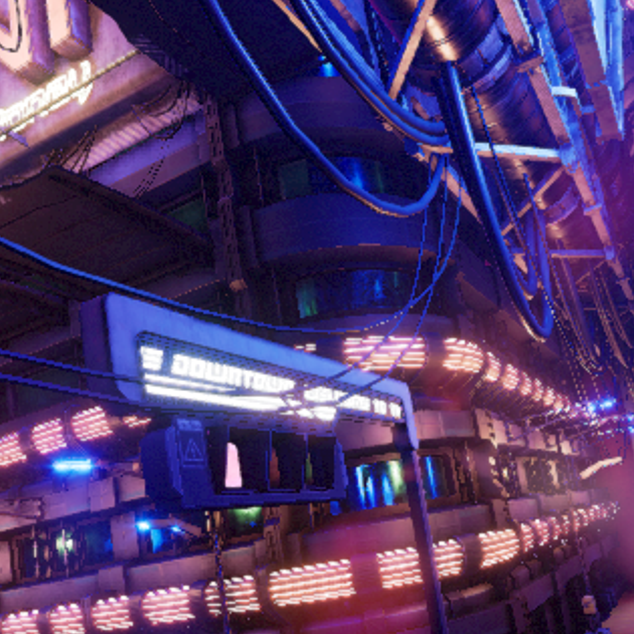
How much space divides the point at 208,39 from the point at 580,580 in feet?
71.6

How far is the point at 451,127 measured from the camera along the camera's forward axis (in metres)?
9.20

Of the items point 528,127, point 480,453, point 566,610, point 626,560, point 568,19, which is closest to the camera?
point 568,19

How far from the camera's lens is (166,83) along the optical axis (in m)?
17.8

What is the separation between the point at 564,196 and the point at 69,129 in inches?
507

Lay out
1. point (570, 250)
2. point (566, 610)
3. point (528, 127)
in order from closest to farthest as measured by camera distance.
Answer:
point (528, 127) → point (570, 250) → point (566, 610)

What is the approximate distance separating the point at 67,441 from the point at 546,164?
1298 cm

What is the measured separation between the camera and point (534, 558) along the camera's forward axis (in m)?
18.5

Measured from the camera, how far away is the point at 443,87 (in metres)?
9.16

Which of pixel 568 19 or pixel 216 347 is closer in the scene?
pixel 216 347

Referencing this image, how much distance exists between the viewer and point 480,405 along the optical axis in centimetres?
1739

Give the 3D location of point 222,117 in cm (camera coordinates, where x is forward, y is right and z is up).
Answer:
(1731, -205, 453)

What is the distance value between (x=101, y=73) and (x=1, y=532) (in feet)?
41.0

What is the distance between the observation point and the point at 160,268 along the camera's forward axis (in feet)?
57.1

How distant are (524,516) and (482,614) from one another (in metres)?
4.91

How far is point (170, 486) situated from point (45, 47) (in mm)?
17253

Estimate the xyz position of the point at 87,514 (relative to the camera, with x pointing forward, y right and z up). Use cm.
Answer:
(1775, -601, -540)

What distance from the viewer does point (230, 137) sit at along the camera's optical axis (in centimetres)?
1703

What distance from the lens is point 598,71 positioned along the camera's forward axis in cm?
872

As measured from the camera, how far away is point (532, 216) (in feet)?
42.2

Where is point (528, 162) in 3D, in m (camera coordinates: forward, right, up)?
(11.28, 3.68, 2.57)

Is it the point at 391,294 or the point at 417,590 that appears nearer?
the point at 417,590

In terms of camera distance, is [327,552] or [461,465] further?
[461,465]
